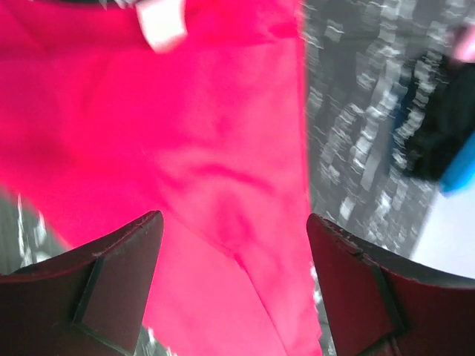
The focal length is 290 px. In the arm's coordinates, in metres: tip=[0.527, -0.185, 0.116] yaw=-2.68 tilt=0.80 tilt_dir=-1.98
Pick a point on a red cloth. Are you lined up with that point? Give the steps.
Red cloth: at (119, 130)
Where the gripper would land if lowered straight down: (161, 170)
Gap right in the picture: about -0.026 m
Gap up in the picture: about 0.033 m
Picture right, in the arm's axes = (cos(yaw), sin(yaw)) = (cos(-2.68), sin(-2.68)) = (-0.895, -0.445)
Picture up, in the arm's axes = (-sin(yaw), cos(yaw)) = (0.445, -0.895)
Move = gap right * picture right + gap up * picture up = -0.026 * (-0.895, -0.445) + 0.033 * (0.445, -0.895) = (0.038, -0.018) m
New position = tip + move = (0.527, -0.185) + (0.038, -0.018) = (0.565, -0.203) m
Length of the move = sqrt(0.038^2 + (-0.018)^2) = 0.042 m
Lined up (within 0.02 m)? 0.042 >= 0.02, so no
